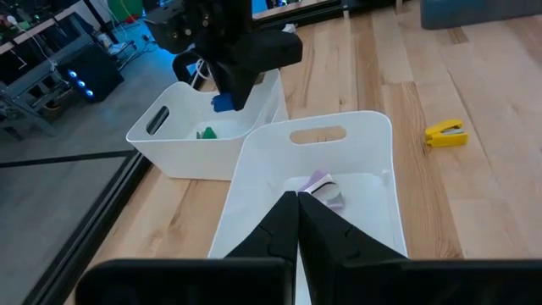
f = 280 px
Input: Give me the difference in range between the point at (187, 210) and the point at (406, 184), the first being farther.
Output: Approximately 7 centimetres
Input: What's the z-distance of the point at (51, 141) from the camera?
Output: Approximately 272 centimetres
Input: The point at (110, 233) — depth?
Output: Approximately 36 centimetres
